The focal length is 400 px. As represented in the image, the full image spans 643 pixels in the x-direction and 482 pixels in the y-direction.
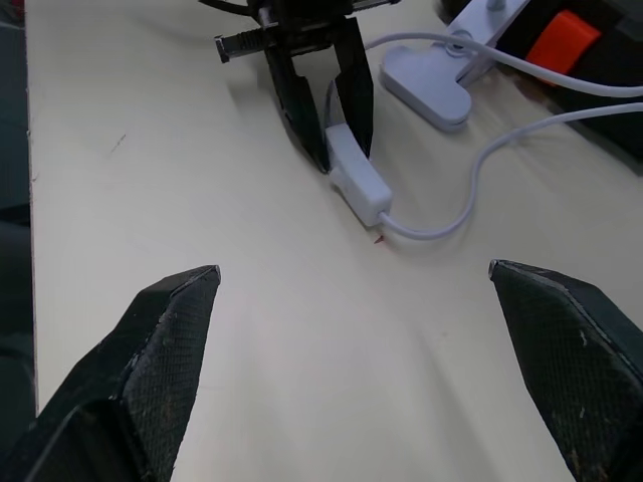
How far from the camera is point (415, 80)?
0.26 metres

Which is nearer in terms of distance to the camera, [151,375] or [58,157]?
[151,375]

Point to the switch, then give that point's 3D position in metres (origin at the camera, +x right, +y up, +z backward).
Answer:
[361, 174], at (0.023, 0.034, -0.202)

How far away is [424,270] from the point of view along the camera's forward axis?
209 mm

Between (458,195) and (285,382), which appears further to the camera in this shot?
(458,195)

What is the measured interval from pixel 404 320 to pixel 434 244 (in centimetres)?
5.0

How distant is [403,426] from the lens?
0.17m

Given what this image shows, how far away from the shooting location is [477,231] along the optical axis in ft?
0.74

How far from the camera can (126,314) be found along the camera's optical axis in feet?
0.23

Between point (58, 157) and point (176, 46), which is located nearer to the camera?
point (58, 157)

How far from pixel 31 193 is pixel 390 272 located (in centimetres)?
18.7

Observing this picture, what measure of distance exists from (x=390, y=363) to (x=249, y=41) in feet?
0.60

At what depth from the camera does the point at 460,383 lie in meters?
0.18

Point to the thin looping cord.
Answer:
(475, 185)

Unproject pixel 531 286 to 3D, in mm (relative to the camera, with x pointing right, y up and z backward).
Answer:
(46, -10, -84)

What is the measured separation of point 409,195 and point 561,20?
0.514 ft

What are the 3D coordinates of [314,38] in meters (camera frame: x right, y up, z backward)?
(-0.001, 0.112, -0.217)

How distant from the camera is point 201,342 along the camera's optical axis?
89 mm

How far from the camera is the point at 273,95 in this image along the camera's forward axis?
255mm
